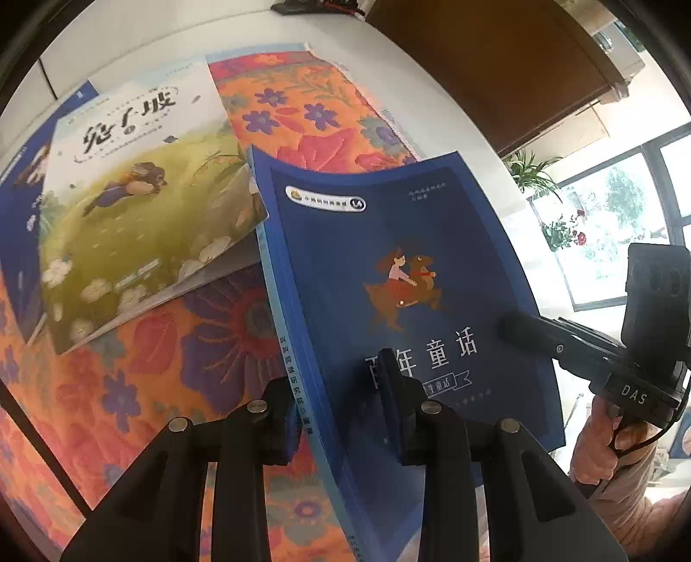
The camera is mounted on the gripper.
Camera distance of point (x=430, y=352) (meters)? 0.134 meters
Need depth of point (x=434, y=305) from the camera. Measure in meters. 0.145 meters
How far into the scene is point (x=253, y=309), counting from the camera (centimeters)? 15.0 centimeters
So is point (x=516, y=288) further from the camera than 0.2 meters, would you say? No
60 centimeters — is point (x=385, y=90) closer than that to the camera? Yes
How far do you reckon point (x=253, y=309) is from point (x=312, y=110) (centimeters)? 17.2 centimeters
